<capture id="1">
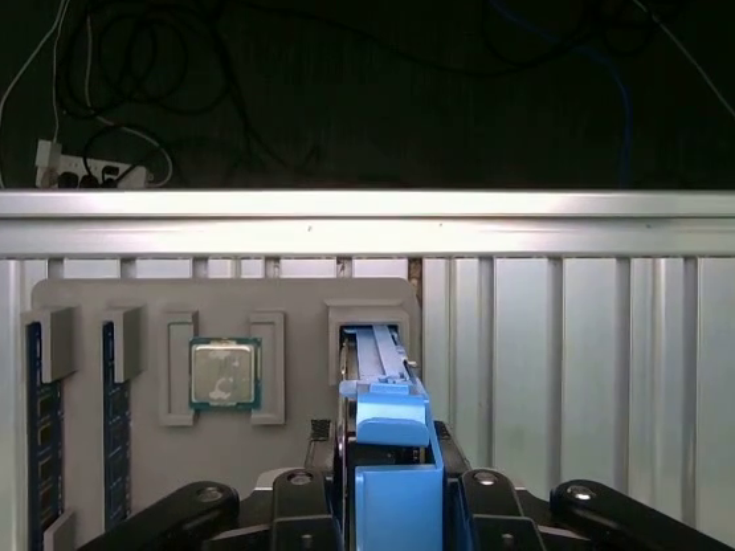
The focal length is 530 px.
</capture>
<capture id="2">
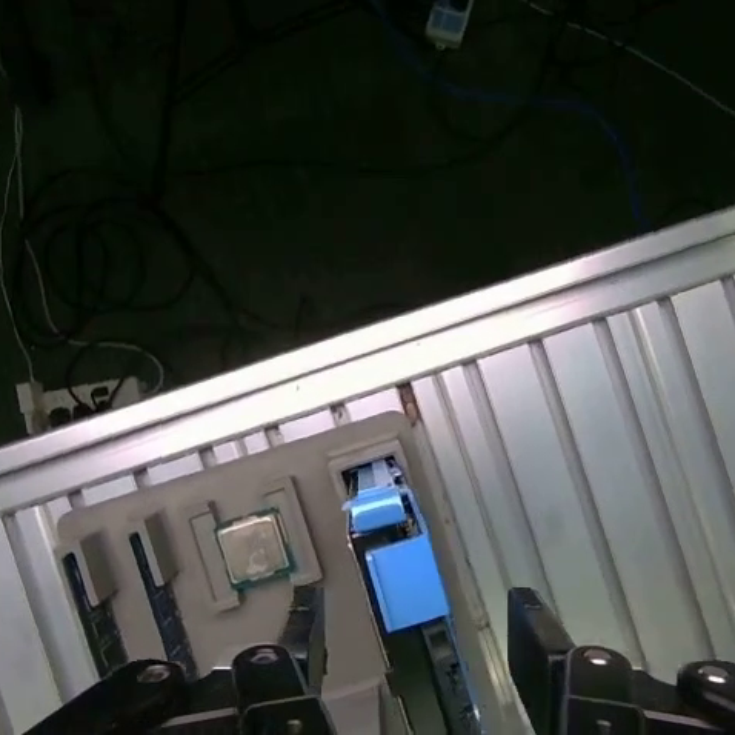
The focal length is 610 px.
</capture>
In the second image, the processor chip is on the left.
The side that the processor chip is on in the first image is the left.
